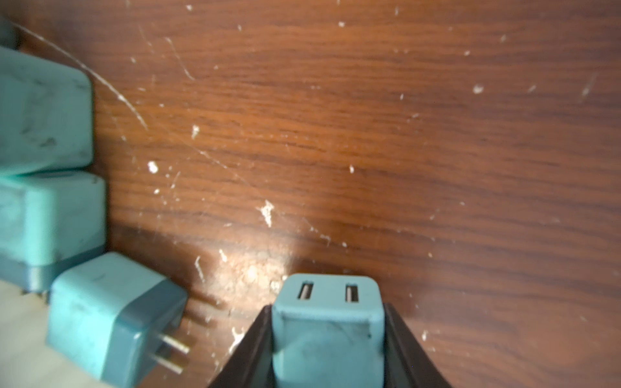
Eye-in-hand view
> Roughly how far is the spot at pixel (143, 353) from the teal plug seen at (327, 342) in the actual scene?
8.3 centimeters
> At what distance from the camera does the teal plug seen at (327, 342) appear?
7.2 centimeters
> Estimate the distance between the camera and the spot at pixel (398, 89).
8.1 centimeters
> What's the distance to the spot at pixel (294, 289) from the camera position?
8.4 centimeters
